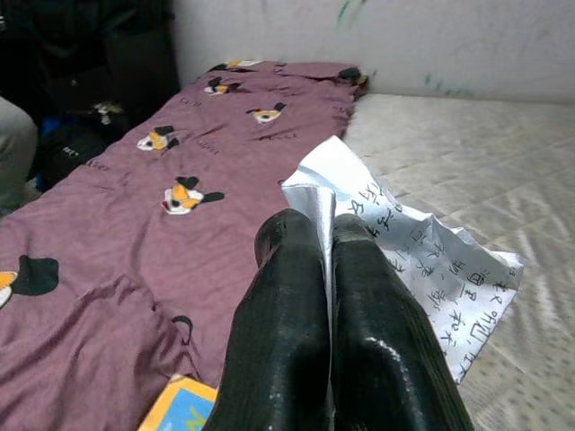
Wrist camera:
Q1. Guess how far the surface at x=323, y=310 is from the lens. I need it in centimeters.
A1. Its depth is about 6.1 cm.

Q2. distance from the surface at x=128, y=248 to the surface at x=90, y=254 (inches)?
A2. Best guess: 2.6 in.

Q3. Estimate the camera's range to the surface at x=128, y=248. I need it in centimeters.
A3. Estimated at 64.3 cm.

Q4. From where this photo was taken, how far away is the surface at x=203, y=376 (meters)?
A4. Close to 0.454 m.

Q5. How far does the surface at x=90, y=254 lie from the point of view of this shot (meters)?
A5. 0.641 m or so.

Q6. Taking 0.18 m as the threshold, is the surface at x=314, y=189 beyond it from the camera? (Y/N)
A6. N

